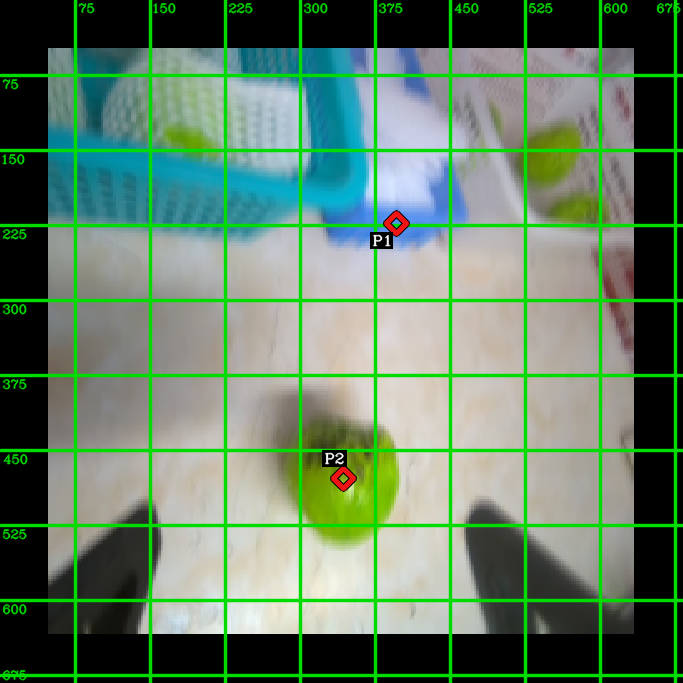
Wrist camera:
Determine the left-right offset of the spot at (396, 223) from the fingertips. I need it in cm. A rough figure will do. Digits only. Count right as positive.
7
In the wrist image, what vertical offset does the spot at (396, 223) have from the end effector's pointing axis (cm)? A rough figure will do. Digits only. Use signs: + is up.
4
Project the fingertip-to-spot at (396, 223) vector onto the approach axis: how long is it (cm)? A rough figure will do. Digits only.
22
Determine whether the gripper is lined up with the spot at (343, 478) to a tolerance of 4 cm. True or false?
False.
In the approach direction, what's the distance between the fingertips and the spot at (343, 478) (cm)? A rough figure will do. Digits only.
7
